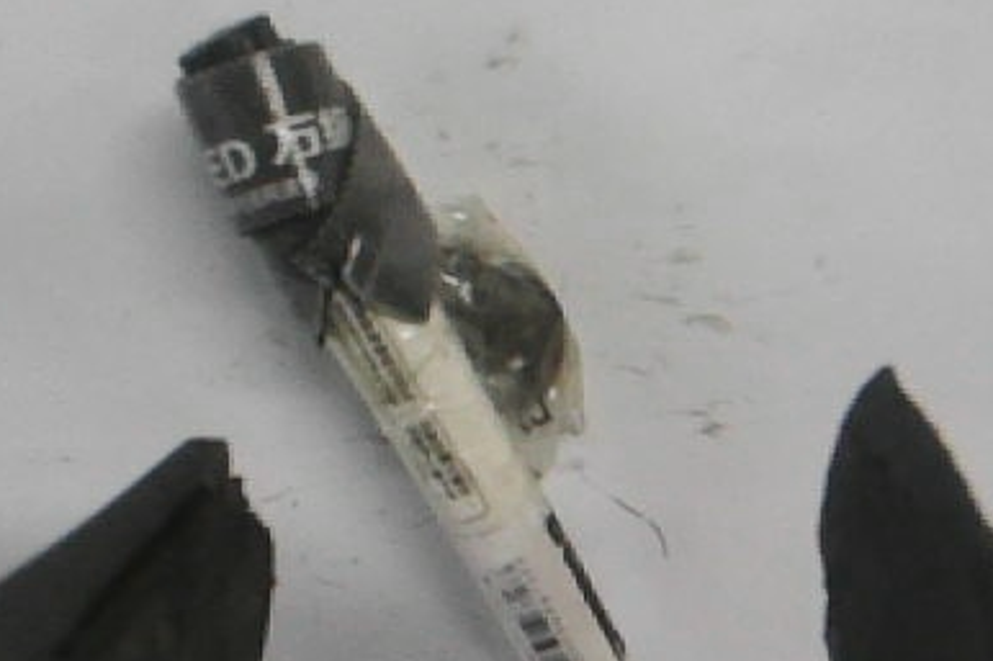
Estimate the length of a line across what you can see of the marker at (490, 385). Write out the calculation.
Physical size ≈ 3.2 cm
Opposite edges: (393, 448), (568, 335)
Apparent size = √((568 − 393)² + (448 − 335)²) = 208 px
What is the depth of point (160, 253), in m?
0.19
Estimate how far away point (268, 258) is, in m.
0.16
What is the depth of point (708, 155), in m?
0.18
